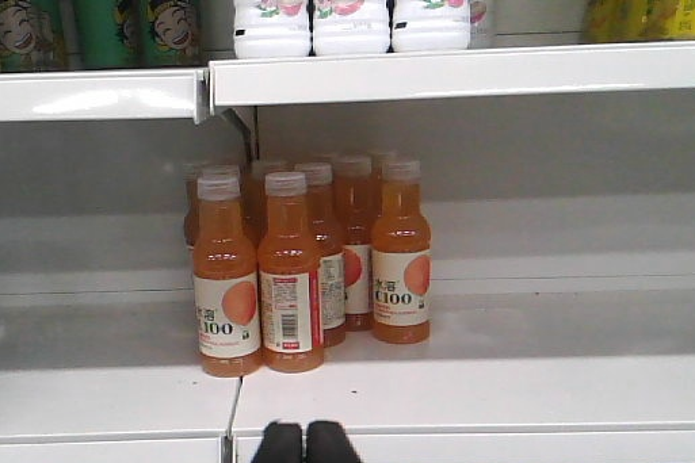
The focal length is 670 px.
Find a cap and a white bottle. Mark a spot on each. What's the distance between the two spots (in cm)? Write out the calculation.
Cap: pixel (222, 186), depth ≈ 62.5 cm
White bottle: pixel (348, 26), depth ≈ 53.5 cm
Gap in the image plane ≈ 15.7 cm
Depth gap = 62.5 − 53.5 = 9.0 cm
Total distance = √(gap in the image plane² + depth gap²) = √(15.7² + 9.0²) = 18.1 cm
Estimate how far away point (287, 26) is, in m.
0.539
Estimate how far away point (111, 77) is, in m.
0.469
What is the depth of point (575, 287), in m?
0.873
